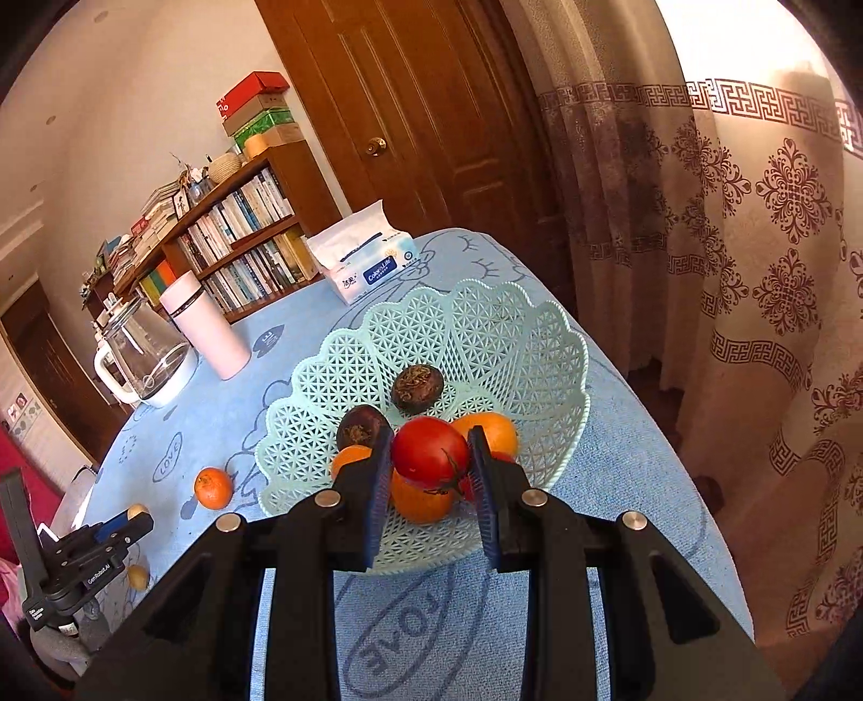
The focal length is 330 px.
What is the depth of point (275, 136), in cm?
88.7
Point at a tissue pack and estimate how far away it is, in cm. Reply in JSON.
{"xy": [361, 252], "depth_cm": 44.1}
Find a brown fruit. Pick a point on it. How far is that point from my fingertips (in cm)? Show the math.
Where the fingertips would meet: pixel (431, 444), depth ≈ 12.9 cm
Brown fruit: pixel (418, 385), depth ≈ 23.5 cm
Ahead = object depth - fingertip depth = 23.5 - 12.9 = 10.6 cm
Right of the fingertips ≈ -0.8 cm
Down from the fingertips ≈ -1.3 cm
Distance = sqrt(ahead^2 + right^2 + down^2) = sqrt(10.6^2 + (-0.8)^2 + (-1.3)^2) = 10.7 cm
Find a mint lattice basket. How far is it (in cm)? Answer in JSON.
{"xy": [511, 356], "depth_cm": 23.0}
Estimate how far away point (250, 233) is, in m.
1.136
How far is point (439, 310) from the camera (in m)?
0.270
